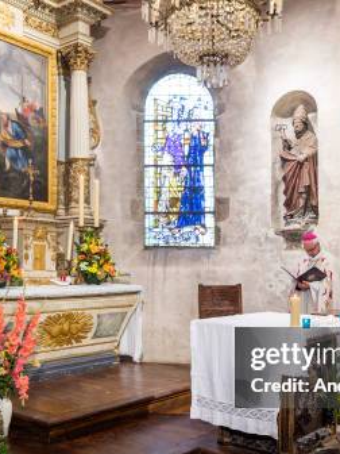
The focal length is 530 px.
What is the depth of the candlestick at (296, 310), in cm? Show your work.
Edges: (295, 293), (295, 326)
True size ≈ 25.8 cm
Size in pixels = 326 - 293 = 33 px
Depth = focal length · true size / size in pixels = 530 · 25.8 / 33 = 414.4 cm
